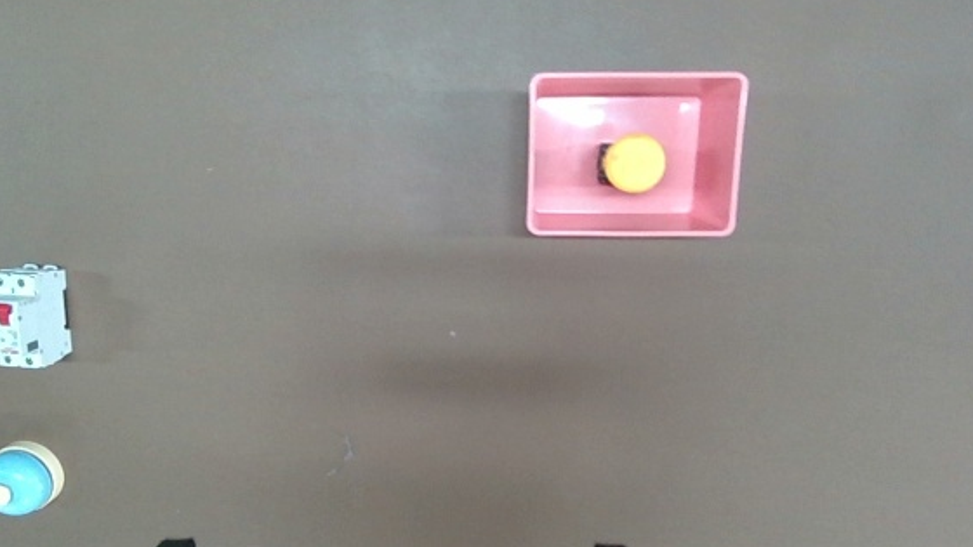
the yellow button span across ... 4.1 cm.
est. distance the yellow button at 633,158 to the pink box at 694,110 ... 10.6 cm.
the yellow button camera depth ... 45.0 cm.
